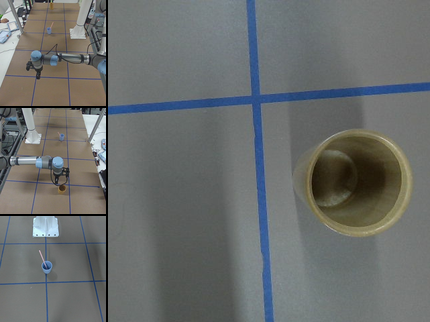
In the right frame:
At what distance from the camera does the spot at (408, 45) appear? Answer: 36.8 cm
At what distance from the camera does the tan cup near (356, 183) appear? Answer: 35.6 cm
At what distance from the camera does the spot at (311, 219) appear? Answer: 36.7 cm
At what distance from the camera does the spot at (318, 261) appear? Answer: 36.7 cm
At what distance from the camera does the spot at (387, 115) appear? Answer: 36.8 cm
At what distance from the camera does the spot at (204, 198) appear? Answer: 36.8 cm
